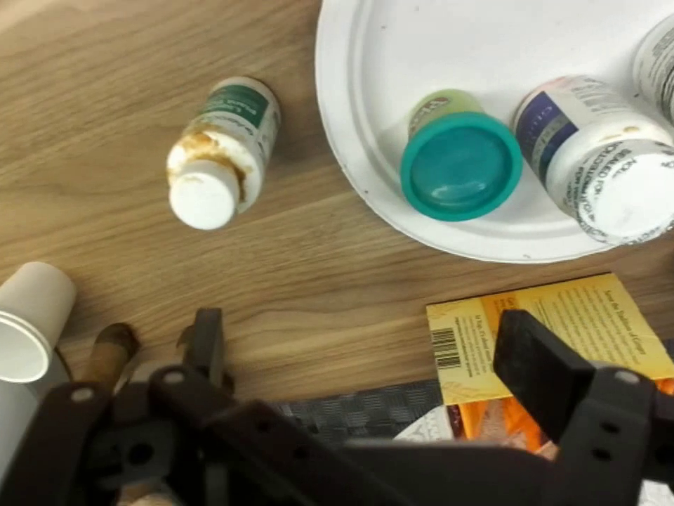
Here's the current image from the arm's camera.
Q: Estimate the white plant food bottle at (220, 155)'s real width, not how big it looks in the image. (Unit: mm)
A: It measures about 39 millimetres.
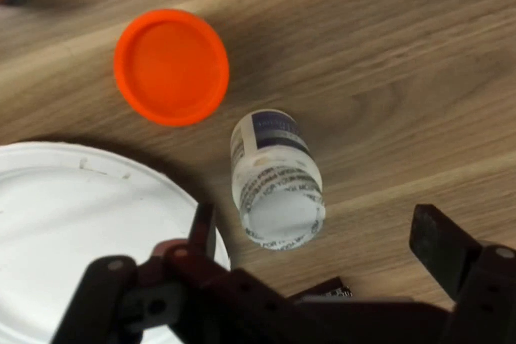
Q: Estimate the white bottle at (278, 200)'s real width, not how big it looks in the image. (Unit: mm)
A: It measures about 44 millimetres.
